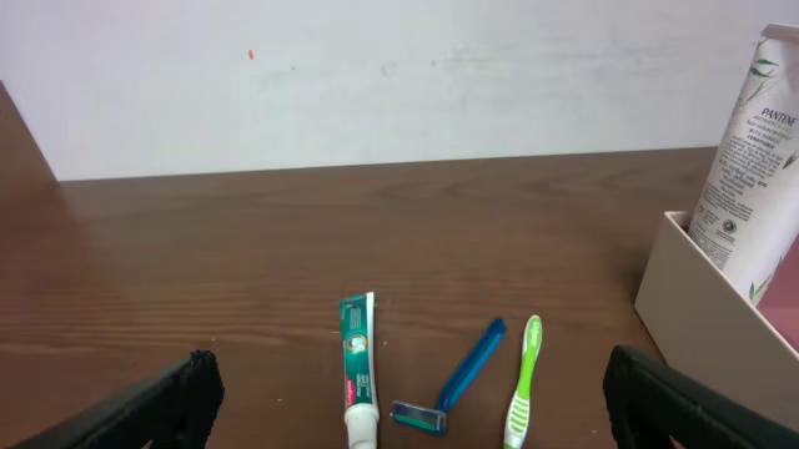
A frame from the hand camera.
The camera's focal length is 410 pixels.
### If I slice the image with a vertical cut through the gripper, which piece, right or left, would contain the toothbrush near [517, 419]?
right

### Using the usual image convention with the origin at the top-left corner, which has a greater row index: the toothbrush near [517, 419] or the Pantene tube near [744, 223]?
the toothbrush

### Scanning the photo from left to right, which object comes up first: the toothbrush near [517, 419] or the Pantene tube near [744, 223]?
the toothbrush

